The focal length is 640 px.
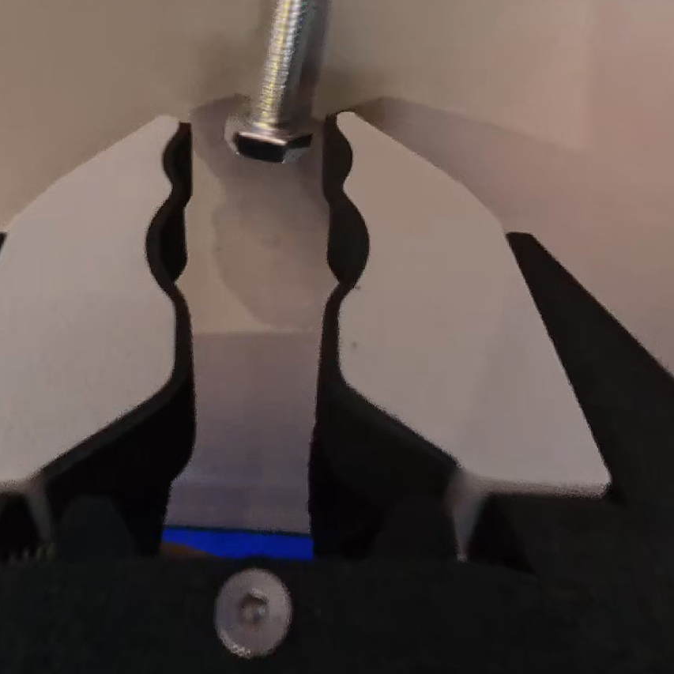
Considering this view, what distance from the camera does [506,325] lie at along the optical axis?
0.084 metres

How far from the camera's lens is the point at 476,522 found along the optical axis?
72 mm

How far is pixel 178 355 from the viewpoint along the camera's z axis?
0.248 feet

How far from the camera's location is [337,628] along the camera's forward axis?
5.6 centimetres

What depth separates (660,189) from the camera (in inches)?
5.66

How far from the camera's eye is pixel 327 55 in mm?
126

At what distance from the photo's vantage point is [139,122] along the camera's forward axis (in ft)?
0.461

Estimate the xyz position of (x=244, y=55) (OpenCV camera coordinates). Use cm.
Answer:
(-2.0, -6.1, 12.7)

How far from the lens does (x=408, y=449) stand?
0.072m

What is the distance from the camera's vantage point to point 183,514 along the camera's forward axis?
25.1 centimetres
